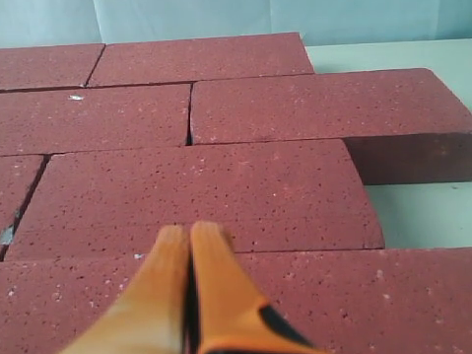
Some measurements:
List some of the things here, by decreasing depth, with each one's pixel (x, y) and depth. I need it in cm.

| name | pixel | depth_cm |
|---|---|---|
| red brick | [273, 54] | 54.3 |
| red brick | [289, 195] | 33.9 |

